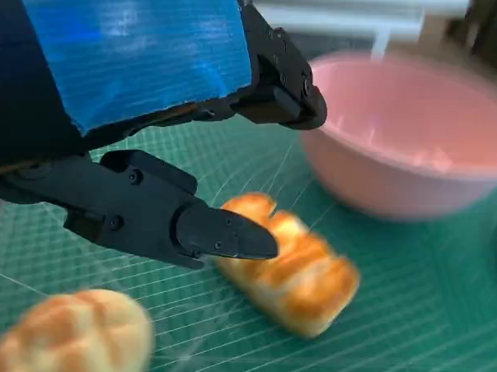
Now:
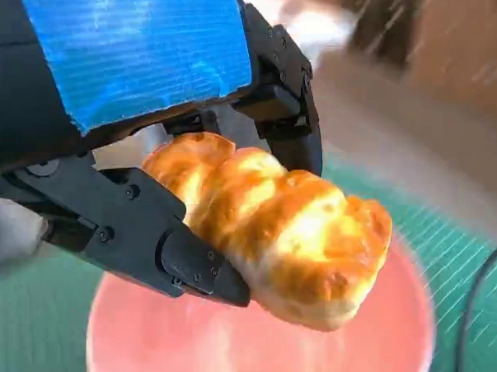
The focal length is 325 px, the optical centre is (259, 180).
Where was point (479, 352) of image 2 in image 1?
out of view
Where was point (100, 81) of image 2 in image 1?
on the gripper
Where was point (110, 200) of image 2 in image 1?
on the gripper
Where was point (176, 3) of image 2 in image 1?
moved
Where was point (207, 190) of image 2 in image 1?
out of view
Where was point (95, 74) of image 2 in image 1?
on the gripper
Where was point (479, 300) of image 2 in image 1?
out of view
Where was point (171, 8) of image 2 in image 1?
moved
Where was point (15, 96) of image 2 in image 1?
on the gripper
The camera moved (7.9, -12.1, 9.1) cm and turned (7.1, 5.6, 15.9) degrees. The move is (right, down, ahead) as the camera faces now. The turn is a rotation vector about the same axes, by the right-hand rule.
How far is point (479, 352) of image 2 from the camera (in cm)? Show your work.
Match in image 1: out of view, so can't triangulate
Depth by eye ≈ 24.3 cm
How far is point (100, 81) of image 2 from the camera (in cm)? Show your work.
Match in image 1: it moves with the camera, so can't triangulate
Depth by eye ≈ 5.6 cm
